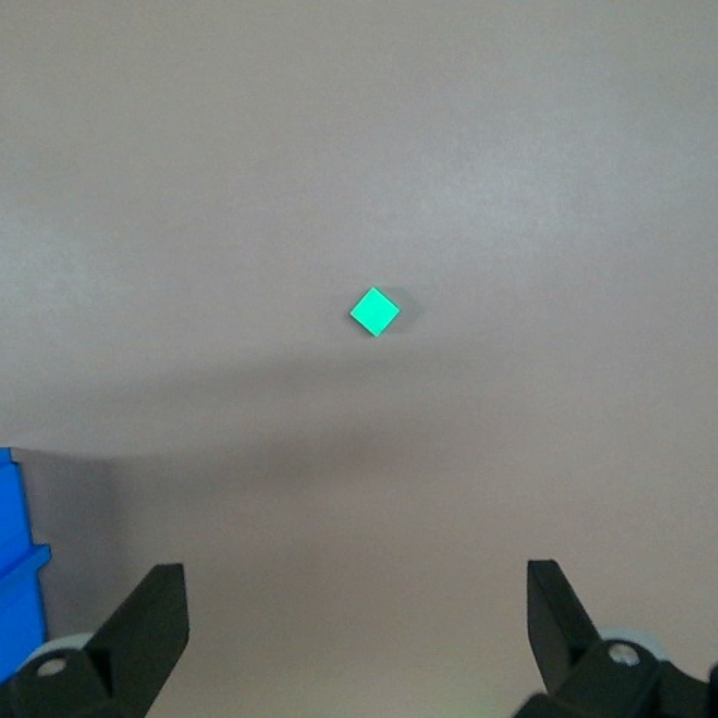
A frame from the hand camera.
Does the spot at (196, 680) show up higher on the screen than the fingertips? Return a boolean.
false
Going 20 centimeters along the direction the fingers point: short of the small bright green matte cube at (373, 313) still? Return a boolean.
true
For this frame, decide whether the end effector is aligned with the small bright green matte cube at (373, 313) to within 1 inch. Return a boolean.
false
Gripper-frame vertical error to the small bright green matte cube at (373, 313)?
5.9 centimeters up
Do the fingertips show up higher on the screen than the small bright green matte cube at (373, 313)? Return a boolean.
false
